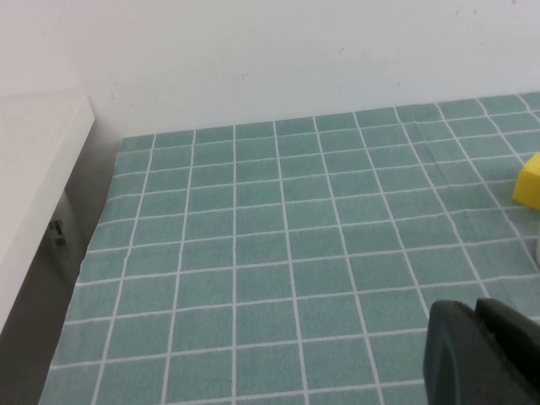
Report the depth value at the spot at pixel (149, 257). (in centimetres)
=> 45.8cm
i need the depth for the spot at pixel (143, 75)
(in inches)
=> 23.3in
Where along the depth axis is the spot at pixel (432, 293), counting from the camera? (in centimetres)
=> 39.8cm
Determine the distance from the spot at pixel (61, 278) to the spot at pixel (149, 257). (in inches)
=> 10.3in
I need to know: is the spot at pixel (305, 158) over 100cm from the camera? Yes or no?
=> No
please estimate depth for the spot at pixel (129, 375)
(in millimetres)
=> 363mm
